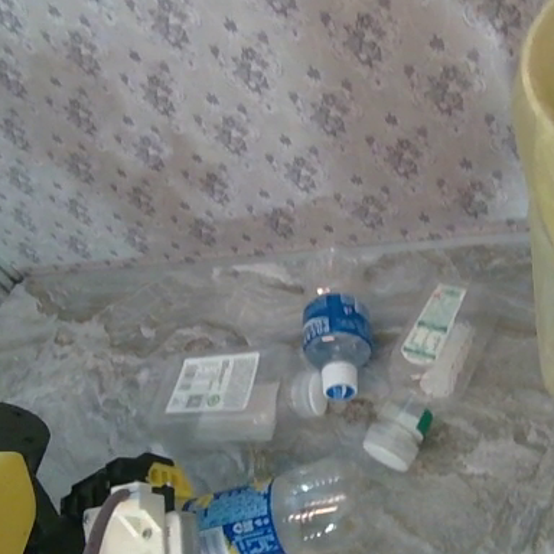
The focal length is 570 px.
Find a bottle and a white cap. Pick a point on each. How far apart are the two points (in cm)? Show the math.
Bottle: pixel (336, 318), depth ≈ 50.5 cm
White cap: pixel (339, 374), depth ≈ 48.3 cm
Offset across the image ≈ 4.6 cm
Depth offset = 50.5 - 48.3 = 2.2 cm
Straight-line distance = sqrt(offset across the image^2 + depth offset^2) = sqrt(4.6^2 + 2.2^2) = 5.1 cm
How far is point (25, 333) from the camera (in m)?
0.798
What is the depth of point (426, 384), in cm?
47.6
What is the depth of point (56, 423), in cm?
64.3
